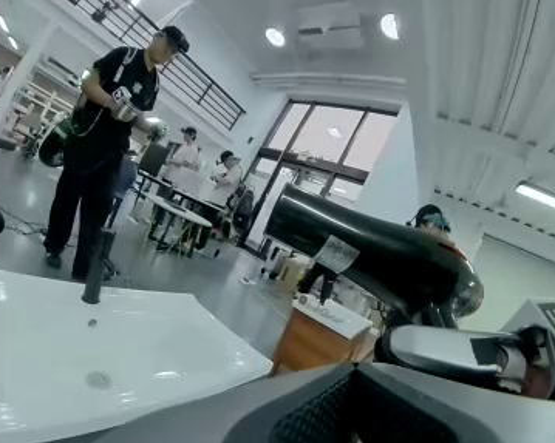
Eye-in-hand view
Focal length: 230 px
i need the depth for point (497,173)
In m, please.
1.93
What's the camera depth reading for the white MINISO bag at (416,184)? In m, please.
White MINISO bag not found.
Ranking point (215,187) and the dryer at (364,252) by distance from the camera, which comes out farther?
point (215,187)
